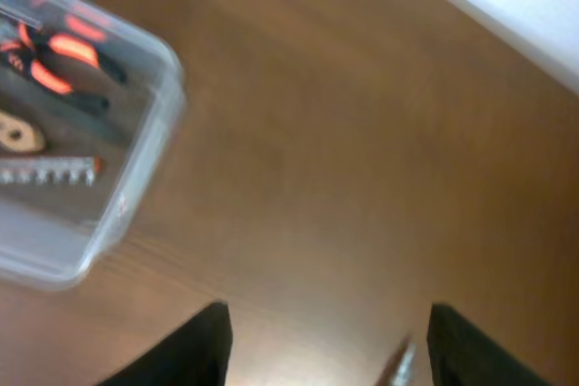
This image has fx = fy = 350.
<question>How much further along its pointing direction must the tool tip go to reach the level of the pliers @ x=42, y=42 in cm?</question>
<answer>25.7 centimeters</answer>
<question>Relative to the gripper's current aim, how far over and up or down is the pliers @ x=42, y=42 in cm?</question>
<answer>left 25.4 centimeters, up 6.5 centimeters</answer>
